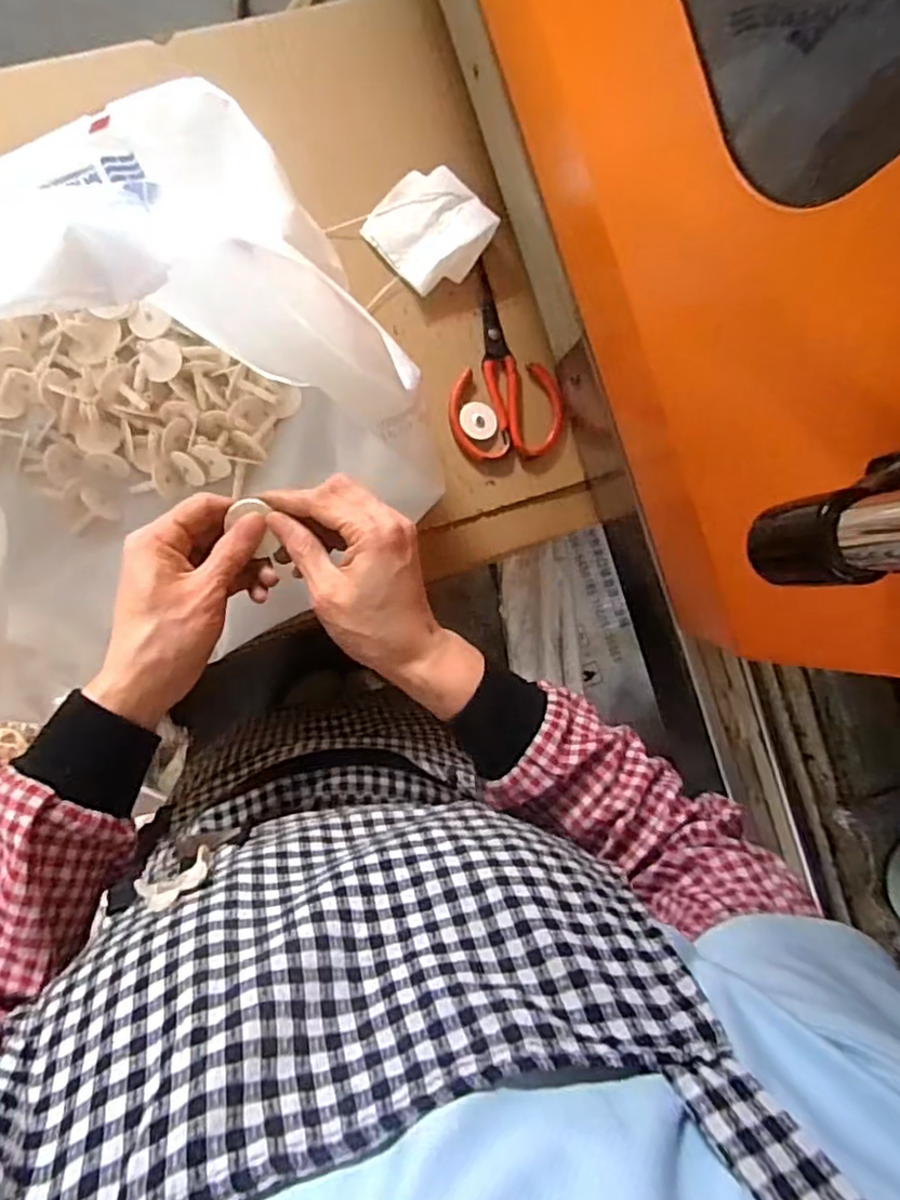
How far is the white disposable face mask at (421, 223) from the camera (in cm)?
65.6
